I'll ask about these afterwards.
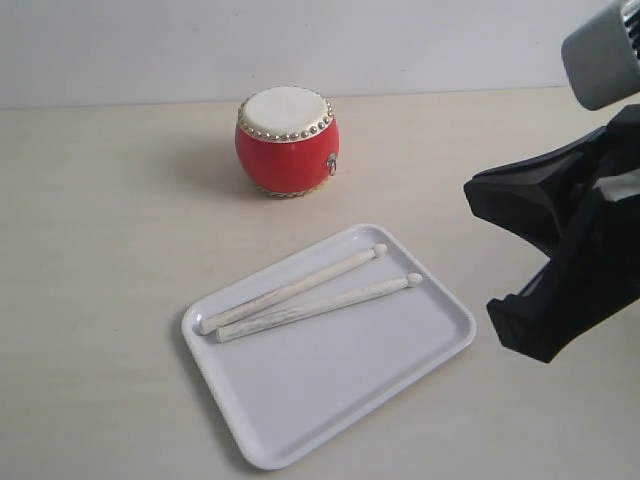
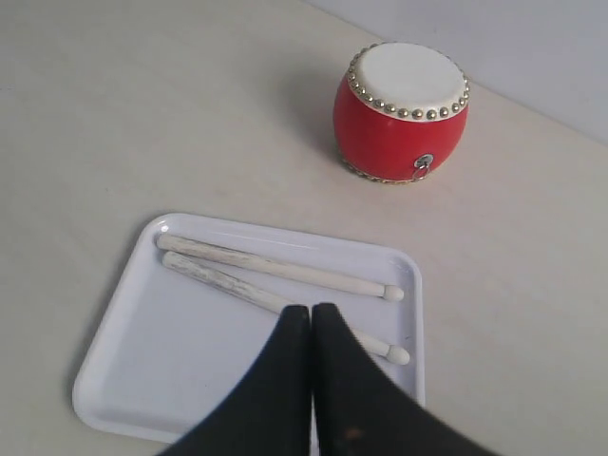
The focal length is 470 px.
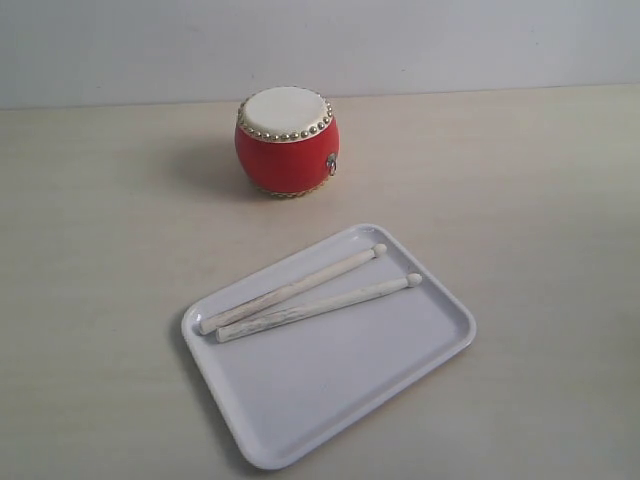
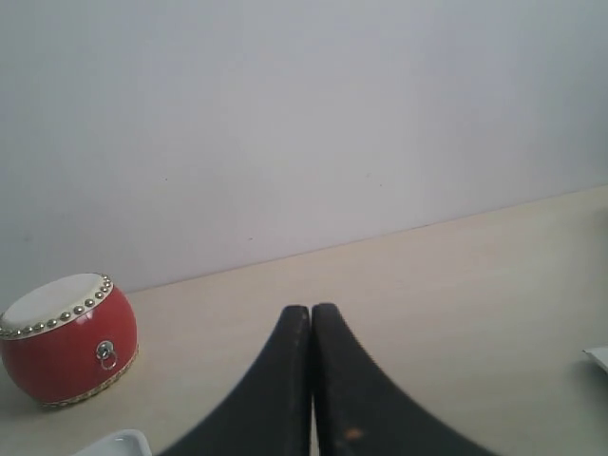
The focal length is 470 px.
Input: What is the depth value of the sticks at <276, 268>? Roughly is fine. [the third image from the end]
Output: I'd estimate 43 centimeters.
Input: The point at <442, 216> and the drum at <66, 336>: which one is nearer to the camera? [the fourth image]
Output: Closer: the drum at <66, 336>
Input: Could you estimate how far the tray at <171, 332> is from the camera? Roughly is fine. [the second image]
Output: That's 39 centimeters.
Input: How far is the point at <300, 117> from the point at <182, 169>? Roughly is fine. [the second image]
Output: 16 centimeters or so.
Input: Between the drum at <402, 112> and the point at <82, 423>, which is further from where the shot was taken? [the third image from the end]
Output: Farther: the drum at <402, 112>
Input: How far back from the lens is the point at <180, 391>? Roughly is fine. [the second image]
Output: 36 centimeters, roughly.
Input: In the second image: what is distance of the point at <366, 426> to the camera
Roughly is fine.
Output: The depth is 7 centimeters.
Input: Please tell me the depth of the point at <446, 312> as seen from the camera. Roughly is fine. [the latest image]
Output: About 50 centimeters from the camera.
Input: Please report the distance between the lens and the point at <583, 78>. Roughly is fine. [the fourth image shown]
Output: Roughly 63 centimeters.
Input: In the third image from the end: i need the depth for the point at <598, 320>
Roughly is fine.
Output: It's roughly 43 centimeters from the lens.
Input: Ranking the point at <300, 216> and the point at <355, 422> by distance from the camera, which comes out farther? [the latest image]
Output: The point at <300, 216> is deeper.
